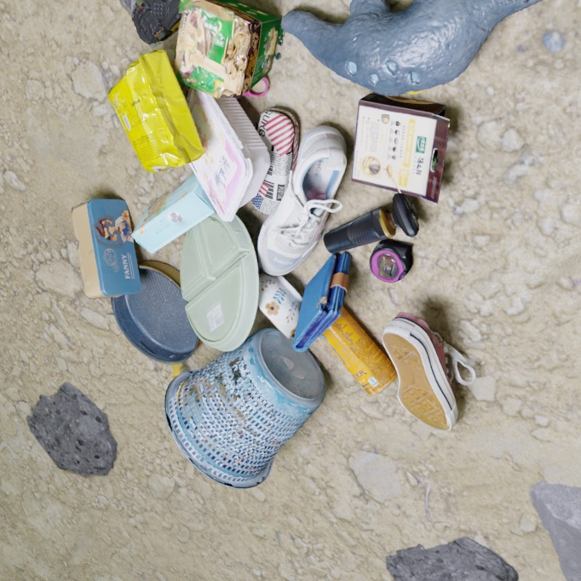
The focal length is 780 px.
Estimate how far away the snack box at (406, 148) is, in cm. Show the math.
Edge pixels: (406, 98), (392, 190)
True span ≈ 11.8 cm
Apparent span = √((406 - 392)² + (190 - 98)²) = 93 px
Distance = focal length × true span / apparent span = 780 × 11.8 / 93 = 99.0 cm
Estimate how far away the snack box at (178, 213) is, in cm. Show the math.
Edge pixels: (134, 239), (204, 192)
True span ≈ 13.5 cm
Apparent span = √((204 - 134)² + (239 - 192)²) = 84 px
Distance = focal length × true span / apparent span = 780 × 13.5 / 84 = 125.4 cm
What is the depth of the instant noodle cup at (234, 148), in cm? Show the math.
Edge pixels: (191, 90), (251, 200)
True span ≈ 18.0 cm
Apparent span = √((251 - 191)² + (200 - 90)²) = 125 px
Distance = focal length × true span / apparent span = 780 × 18.0 / 125 = 112.3 cm
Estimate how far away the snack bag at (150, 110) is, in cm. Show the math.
Edge pixels: (139, 56), (185, 164)
True span ≈ 17.2 cm
Apparent span = √((185 - 139)² + (164 - 56)²) = 117 px
Distance = focal length × true span / apparent span = 780 × 17.2 / 117 = 114.7 cm
